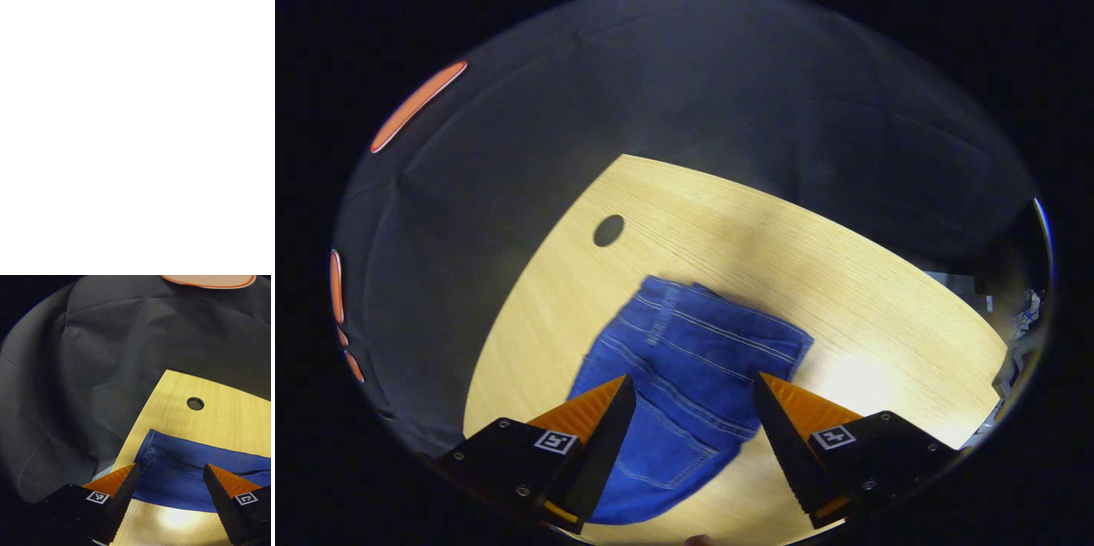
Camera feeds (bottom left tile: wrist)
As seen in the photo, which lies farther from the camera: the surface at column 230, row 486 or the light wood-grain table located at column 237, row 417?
Farther: the light wood-grain table located at column 237, row 417
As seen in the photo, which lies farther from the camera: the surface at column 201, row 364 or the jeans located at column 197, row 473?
Farther: the surface at column 201, row 364
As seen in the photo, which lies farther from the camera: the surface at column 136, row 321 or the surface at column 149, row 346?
Farther: the surface at column 149, row 346
